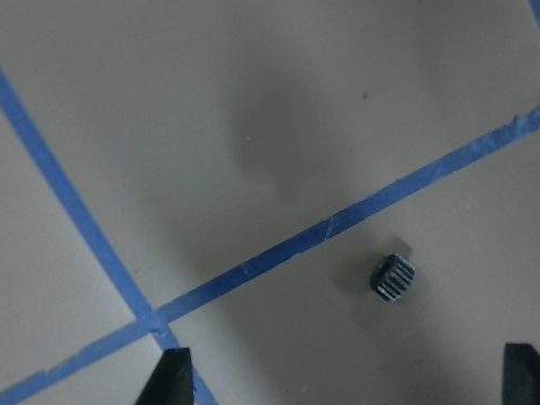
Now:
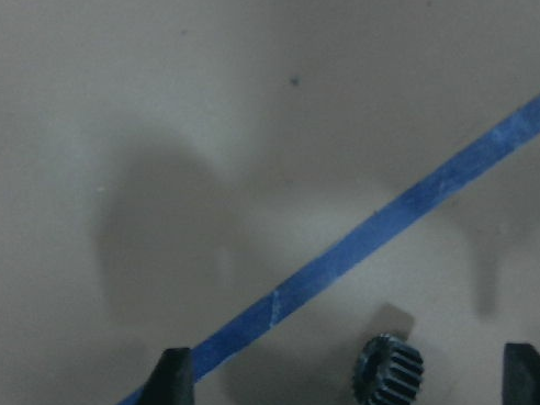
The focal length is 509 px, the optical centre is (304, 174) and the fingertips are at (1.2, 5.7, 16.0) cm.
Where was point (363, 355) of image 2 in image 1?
[380, 264]
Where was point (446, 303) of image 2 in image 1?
[431, 242]
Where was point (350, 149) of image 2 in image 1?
[388, 140]
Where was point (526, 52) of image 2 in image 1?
[496, 101]
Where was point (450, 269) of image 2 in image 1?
[436, 223]
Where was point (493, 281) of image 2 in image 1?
[462, 234]
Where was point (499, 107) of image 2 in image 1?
[477, 130]
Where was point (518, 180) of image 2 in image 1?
[484, 175]
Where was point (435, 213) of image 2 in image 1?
[432, 186]
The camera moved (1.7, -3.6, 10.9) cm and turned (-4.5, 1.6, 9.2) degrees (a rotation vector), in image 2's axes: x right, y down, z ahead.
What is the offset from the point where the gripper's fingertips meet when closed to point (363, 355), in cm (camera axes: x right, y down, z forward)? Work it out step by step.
Match in image 1: (380, 264)
Lens distortion: small
Corrected for the turn = (380, 264) rotated by (4.5, -1.6, -9.2) degrees = (375, 211)
Shift in y = 211 - 355 = -144 px
Pixels from centre = 211 - 174 = 37 px
Depth = (focal length · move down - pixels from centre · move ahead) / shift = (509 · (-3.6) - 37 · 10.9) / (-144) = (-1832.4 - 403.3) / (-144) = -2235.7 / (-144) = 15.5 cm
Right of the camera = (x - centre x) · depth / focal length = (363 - 304) · 15.5 / 509 = 1.8 cm
Down from the camera = (y - centre y) · depth / focal length = (355 - 174) · 15.5 / 509 = 5.5 cm
Offset = (right, down, depth) - fingertips = (1.8, 5.5, 15.5) - (1.2, 5.7, 16.0) = (0.6, -0.2, -0.5) cm
Between the fingers? yes
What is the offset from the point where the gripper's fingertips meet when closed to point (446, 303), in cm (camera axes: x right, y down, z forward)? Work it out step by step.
Match in image 1: (431, 242)
Lens distortion: small
Corrected for the turn = (431, 242) rotated by (4.5, -1.6, -9.2) degrees = (421, 182)
Shift in y = 182 - 303 = -121 px
Pixels from centre = 182 - 174 = 8 px
Depth = (focal length · move down - pixels from centre · move ahead) / shift = (509 · (-3.6) - 8 · 10.9) / (-121) = (-1832.4 - 87.2) / (-121) = -1919.6 / (-121) = 15.9 cm
Right of the camera = (x - centre x) · depth / focal length = (446 - 304) · 15.9 / 509 = 4.4 cm
Down from the camera = (y - centre y) · depth / focal length = (303 - 174) · 15.9 / 509 = 4.0 cm
Offset = (right, down, depth) - fingertips = (4.4, 4.0, 15.9) - (1.2, 5.7, 16.0) = (3.2, -1.7, -0.1) cm
Between the fingers? maybe
